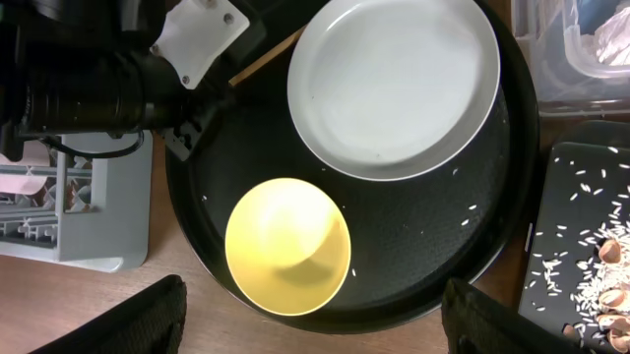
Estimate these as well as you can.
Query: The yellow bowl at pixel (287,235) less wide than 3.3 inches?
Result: nope
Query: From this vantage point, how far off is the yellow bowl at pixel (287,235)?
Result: 12.6 inches
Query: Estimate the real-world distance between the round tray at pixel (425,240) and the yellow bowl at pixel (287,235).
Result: 5.2 inches
